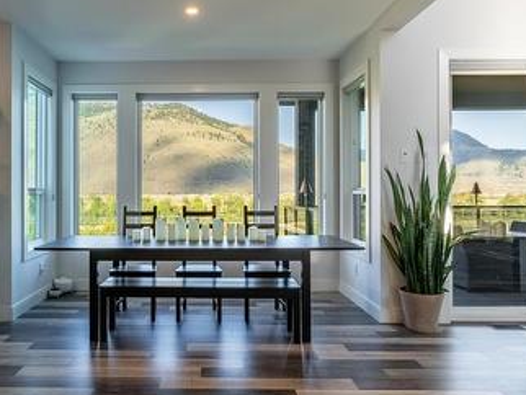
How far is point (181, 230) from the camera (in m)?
3.900
